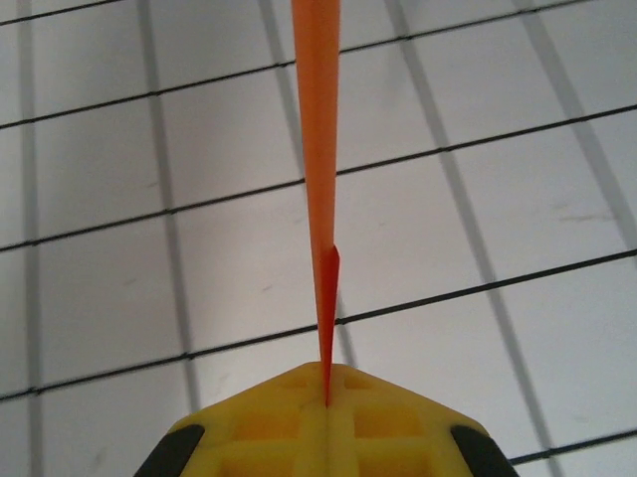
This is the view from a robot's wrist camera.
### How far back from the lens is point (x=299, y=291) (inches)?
It's about 10.1 inches away.

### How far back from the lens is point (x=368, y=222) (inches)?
Maybe 10.5 inches.

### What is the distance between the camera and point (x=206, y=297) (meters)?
Around 0.259 meters.

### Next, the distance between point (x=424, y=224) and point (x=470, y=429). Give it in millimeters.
Around 212 millimeters, point to point.

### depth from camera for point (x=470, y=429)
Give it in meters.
The camera is 0.063 meters from point (x=470, y=429).

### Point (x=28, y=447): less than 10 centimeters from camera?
Nope.

